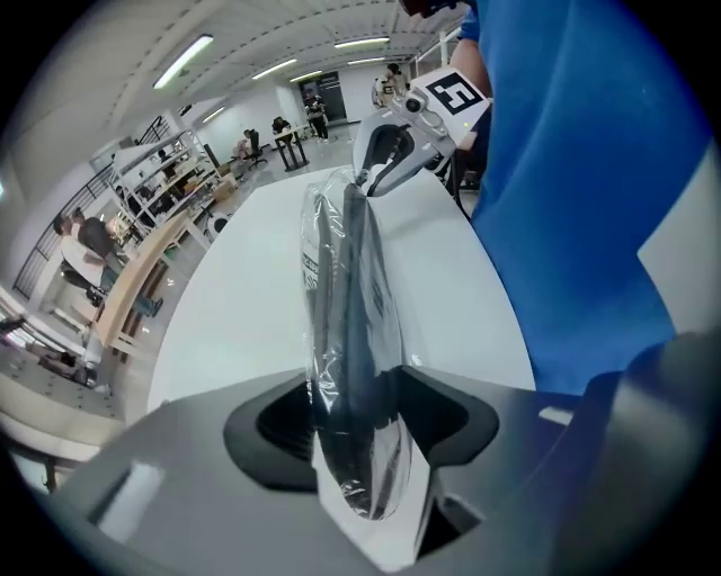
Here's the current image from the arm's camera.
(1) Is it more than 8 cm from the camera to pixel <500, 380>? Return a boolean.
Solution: true
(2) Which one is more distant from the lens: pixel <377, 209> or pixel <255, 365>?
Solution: pixel <377, 209>
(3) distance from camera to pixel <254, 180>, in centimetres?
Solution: 329.3 cm
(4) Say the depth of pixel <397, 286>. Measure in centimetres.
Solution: 23.3 cm
